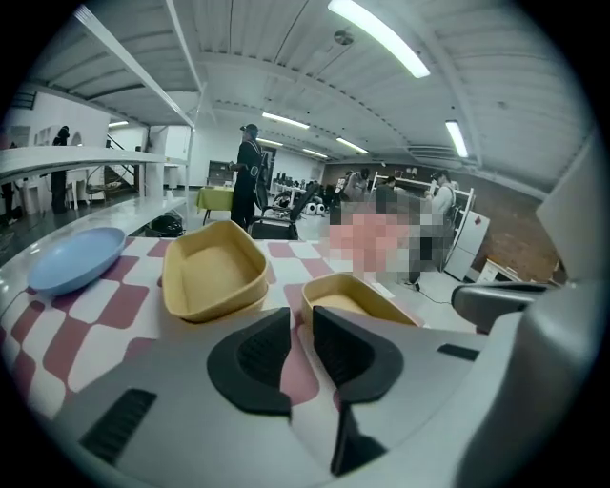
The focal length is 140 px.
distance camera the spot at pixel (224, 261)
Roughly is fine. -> Around 21 centimeters.
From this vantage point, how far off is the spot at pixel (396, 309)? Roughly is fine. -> Around 18 centimeters.
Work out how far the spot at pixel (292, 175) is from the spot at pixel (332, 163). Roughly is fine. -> Around 181 centimeters.
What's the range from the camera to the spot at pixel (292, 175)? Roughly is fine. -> Around 518 centimeters.
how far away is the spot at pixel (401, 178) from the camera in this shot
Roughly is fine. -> Around 359 centimeters.
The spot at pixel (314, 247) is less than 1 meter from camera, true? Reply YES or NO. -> YES.
